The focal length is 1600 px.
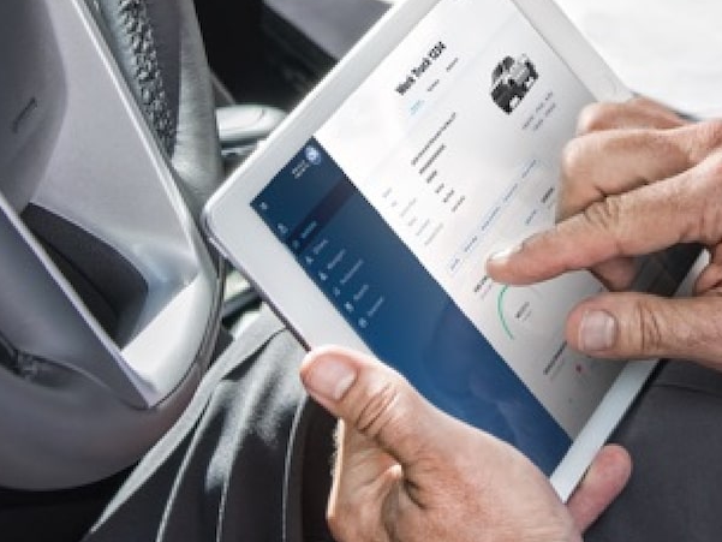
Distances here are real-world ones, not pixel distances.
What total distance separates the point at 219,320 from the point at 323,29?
523 millimetres

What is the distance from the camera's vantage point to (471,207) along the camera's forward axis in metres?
0.76

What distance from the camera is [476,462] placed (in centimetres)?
70

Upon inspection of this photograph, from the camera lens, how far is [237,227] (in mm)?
696

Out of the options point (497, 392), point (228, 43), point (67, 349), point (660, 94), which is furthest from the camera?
point (228, 43)

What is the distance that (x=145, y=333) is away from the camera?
698mm

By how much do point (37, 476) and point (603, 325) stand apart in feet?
0.95

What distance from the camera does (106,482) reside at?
82 centimetres

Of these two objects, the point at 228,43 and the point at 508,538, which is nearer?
the point at 508,538

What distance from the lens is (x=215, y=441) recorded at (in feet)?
2.57

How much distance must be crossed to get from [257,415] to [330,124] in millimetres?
153

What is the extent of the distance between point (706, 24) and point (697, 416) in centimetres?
51

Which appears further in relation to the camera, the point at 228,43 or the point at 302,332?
the point at 228,43

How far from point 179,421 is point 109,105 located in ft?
0.51

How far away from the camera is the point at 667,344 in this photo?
78cm

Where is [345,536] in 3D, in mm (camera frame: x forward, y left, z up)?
(724, 7, -119)

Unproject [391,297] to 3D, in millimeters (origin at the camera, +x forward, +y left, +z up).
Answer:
(723, -14, -12)

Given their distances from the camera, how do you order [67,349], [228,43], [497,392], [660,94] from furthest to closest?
[228,43]
[660,94]
[497,392]
[67,349]

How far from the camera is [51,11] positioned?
0.71 m

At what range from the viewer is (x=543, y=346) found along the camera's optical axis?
0.78 meters

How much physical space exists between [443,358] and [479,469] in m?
0.06

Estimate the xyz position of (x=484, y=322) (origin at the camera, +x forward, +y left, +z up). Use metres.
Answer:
(0.76, -0.06, -0.02)

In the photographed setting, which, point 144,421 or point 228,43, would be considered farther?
point 228,43
